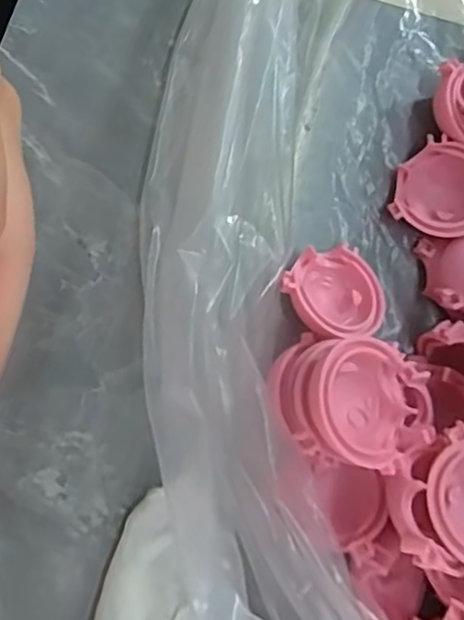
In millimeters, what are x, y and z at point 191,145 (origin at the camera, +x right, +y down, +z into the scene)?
(-12, -50, 181)

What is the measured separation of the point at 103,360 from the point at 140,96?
0.087 m

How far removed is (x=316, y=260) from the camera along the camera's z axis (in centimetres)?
20.5

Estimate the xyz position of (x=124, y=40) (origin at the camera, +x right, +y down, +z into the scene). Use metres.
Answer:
(-0.037, -0.093, 0.198)

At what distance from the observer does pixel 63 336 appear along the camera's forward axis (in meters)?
0.203

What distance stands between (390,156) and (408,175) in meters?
0.010

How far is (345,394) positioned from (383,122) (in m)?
0.091

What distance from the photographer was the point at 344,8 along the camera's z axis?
0.675 feet

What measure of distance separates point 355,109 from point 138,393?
4.61 inches

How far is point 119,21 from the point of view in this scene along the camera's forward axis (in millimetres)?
198

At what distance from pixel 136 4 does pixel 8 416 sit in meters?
0.142

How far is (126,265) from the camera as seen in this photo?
204 millimetres

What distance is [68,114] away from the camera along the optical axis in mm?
198

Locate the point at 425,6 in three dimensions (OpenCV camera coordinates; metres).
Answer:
(0.070, -0.108, 0.211)

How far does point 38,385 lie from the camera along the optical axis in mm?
204

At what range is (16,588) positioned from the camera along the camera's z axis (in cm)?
20.7

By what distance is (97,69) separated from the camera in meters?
0.198
